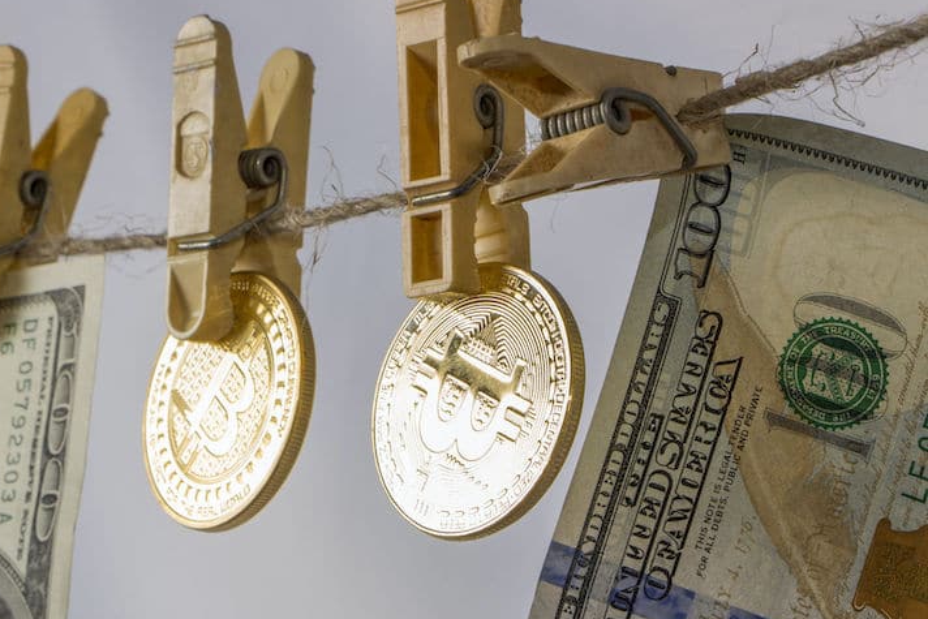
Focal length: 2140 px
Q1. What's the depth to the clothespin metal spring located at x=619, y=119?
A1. 29.2 cm

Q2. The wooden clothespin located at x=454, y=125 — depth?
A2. 30.8 cm

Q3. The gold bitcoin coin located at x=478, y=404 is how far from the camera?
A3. 31.1 cm

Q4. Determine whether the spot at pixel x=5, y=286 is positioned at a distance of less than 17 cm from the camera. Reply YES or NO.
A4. NO

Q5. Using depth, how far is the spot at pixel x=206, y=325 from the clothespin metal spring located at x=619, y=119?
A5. 7.6 cm

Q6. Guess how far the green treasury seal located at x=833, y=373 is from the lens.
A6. 30.7 cm

